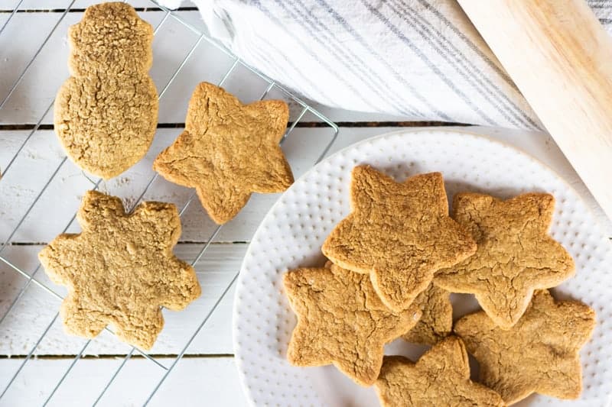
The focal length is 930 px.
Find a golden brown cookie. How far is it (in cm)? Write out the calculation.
Pixel: (121, 269)
Edge pixels: (96, 192), (145, 348)
Apparent size = √((145 - 96)² + (348 - 192)²) = 164 px
Actual size ≈ 8.3 cm
Depth = focal length × actual size / apparent size = 930 × 8.3 / 164 = 47.1 cm
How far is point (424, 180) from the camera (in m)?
0.469
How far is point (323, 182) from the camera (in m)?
0.473
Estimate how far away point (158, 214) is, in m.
0.470
